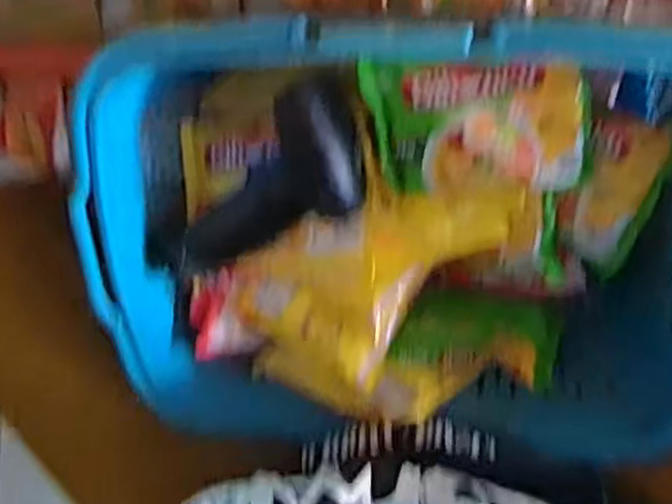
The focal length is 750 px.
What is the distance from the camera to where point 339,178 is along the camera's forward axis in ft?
1.496

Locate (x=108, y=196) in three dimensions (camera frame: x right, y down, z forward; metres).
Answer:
(-0.138, -0.036, 0.476)

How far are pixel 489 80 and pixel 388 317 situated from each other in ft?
0.573

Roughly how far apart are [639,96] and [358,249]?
0.809 ft

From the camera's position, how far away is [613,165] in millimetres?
489

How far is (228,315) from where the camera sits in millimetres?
548

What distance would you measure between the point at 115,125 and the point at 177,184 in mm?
90

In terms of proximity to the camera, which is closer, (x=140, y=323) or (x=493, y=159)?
(x=493, y=159)

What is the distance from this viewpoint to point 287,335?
21.18 inches

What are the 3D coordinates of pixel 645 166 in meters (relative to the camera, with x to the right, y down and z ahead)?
(0.207, -0.057, 0.480)

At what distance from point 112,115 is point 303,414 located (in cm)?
24.9

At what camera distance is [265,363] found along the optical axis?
0.558 meters

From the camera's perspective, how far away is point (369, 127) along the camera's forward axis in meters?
0.475

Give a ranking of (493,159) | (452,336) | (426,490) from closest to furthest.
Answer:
(426,490), (493,159), (452,336)

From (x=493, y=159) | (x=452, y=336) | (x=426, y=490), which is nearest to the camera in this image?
(x=426, y=490)

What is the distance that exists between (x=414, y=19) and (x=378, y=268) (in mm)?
211

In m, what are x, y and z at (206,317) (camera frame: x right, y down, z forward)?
(-0.090, 0.045, 0.550)

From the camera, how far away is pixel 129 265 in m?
0.511

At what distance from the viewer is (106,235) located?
48.8 cm

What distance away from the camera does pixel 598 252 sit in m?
0.502

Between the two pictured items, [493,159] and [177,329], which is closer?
[493,159]

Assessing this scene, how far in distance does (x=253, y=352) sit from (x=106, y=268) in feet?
0.413
